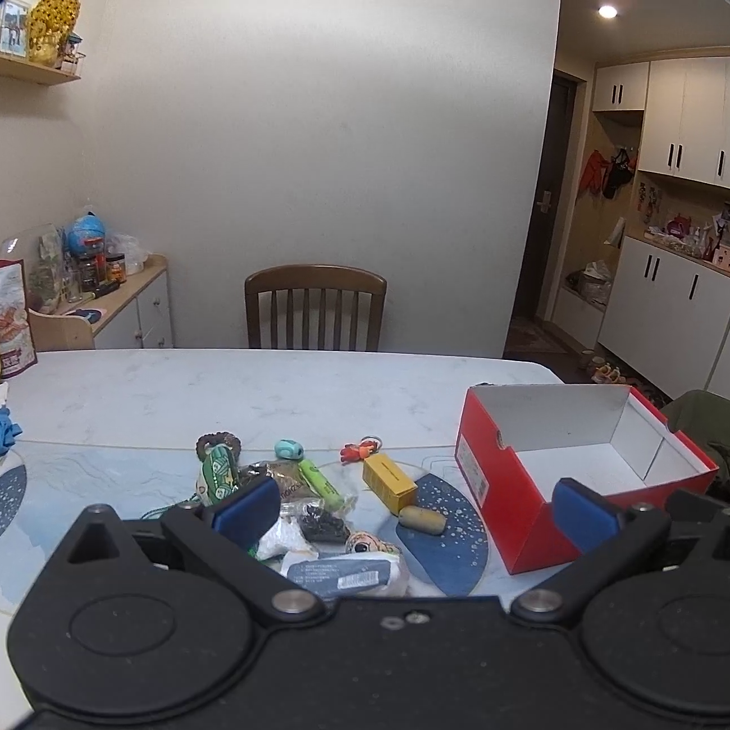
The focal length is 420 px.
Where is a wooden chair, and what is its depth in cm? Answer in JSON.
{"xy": [316, 309], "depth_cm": 135.2}
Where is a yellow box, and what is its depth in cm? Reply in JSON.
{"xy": [389, 482], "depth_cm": 46.4}
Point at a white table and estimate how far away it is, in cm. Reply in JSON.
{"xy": [260, 388], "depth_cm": 65.4}
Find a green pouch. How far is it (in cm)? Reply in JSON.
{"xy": [218, 472], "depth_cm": 39.8}
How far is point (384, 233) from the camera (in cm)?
135.7
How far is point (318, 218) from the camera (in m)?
1.273
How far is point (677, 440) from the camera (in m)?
0.491
